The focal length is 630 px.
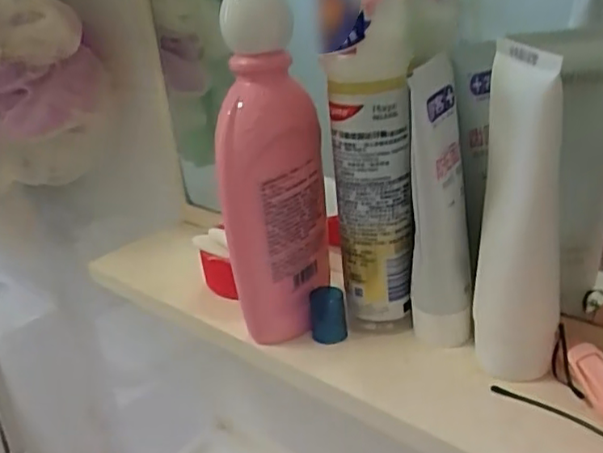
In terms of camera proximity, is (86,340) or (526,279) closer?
(526,279)

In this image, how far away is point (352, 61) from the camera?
0.296m

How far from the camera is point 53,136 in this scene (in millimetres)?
497

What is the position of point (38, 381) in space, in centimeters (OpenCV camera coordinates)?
(-56.8, 33.4, 135.3)

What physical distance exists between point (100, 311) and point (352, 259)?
3.226 feet

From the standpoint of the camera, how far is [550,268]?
28.2cm

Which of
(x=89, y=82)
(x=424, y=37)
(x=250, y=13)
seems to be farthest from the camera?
(x=89, y=82)

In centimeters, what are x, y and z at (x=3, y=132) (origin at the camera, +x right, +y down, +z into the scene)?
(-23.1, -7.3, 48.7)

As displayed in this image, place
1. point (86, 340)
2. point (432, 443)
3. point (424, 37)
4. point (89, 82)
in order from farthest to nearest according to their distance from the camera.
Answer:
point (86, 340) → point (89, 82) → point (424, 37) → point (432, 443)

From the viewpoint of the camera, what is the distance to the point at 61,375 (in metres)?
1.346

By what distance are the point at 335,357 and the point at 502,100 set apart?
0.498 feet

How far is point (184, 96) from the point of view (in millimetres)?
557

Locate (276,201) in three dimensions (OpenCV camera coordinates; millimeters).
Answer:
(-13, -13, 316)

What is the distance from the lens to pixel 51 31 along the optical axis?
18.10 inches

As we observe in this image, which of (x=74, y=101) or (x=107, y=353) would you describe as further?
(x=107, y=353)

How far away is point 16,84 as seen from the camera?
1.488ft

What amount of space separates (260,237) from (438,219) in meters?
0.089

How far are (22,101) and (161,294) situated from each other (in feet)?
0.614

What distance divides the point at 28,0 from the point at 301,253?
0.301 metres

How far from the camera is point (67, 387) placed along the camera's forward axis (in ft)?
4.473

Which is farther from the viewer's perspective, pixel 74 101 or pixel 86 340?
pixel 86 340

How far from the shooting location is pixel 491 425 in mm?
272

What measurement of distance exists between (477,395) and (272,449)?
324mm
